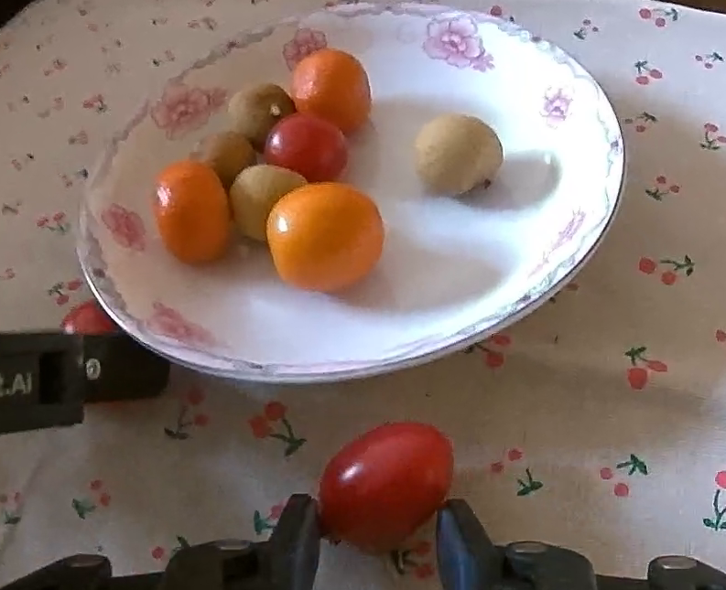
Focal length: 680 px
> How far is the spot at (455, 359) from where the picture was taken (cm)?
Approx. 20.3 centimeters.
> From this vantage point, how far off is the spot at (256, 90) (cm)?
Approx. 25.3 centimeters.
> The spot at (695, 349) is it farther from camera than the spot at (361, 113)? Yes or no?
No.
> Where along the depth axis is the spot at (0, 269), counting from the camera (cm)?
Approx. 26.1 centimeters.
